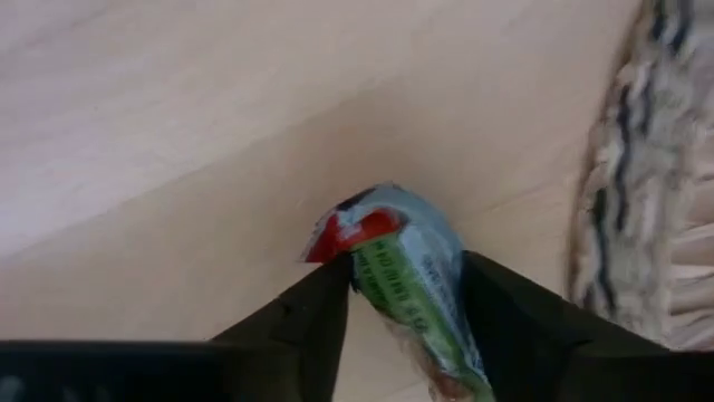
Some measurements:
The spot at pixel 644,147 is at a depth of 0.11 meters.
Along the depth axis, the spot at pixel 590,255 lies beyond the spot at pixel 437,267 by 0.03 meters.
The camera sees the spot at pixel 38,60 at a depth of 0.10 meters.
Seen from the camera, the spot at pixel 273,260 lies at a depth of 0.12 meters.
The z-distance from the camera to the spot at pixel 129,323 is 0.12 meters.
